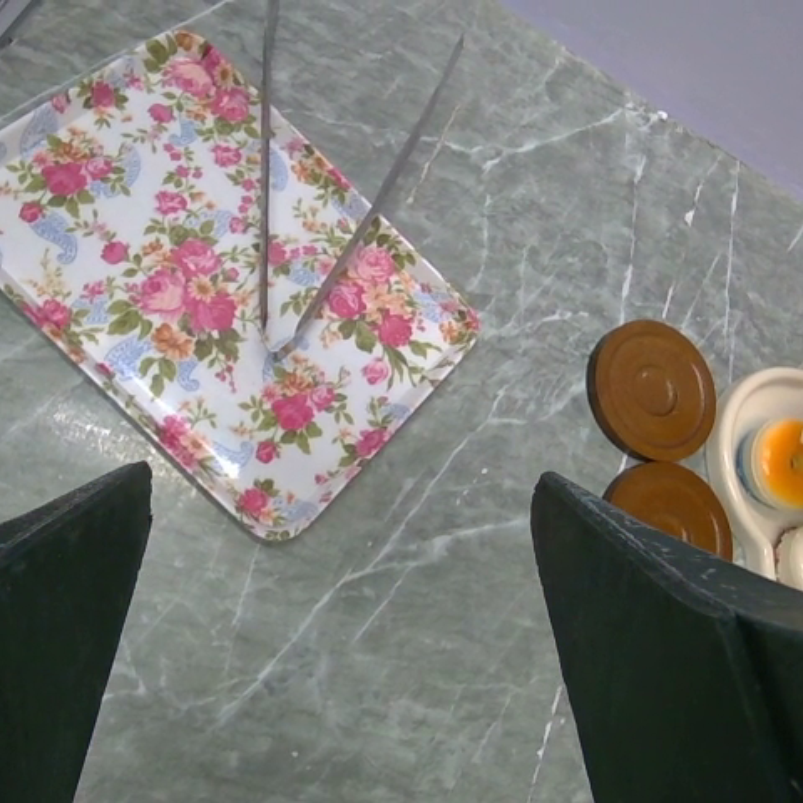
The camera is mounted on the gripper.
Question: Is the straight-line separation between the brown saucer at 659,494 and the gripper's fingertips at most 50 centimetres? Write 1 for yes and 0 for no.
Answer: 1

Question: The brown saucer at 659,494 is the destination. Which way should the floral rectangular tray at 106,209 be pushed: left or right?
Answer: right

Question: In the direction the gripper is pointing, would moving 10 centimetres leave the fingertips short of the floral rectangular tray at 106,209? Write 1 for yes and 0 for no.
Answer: 1

